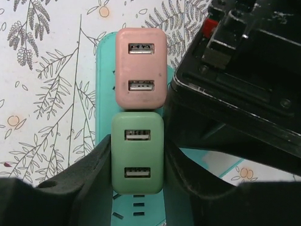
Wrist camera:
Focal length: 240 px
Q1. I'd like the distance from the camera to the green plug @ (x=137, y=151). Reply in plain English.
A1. 4.5 inches, roughly.

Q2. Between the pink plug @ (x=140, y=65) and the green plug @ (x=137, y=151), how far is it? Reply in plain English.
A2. 1.6 inches

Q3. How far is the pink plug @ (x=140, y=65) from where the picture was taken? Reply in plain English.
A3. It's roughly 4.6 inches from the lens.

